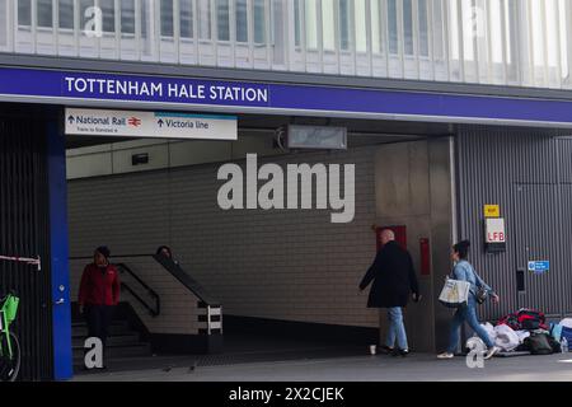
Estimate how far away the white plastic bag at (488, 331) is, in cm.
1664.1
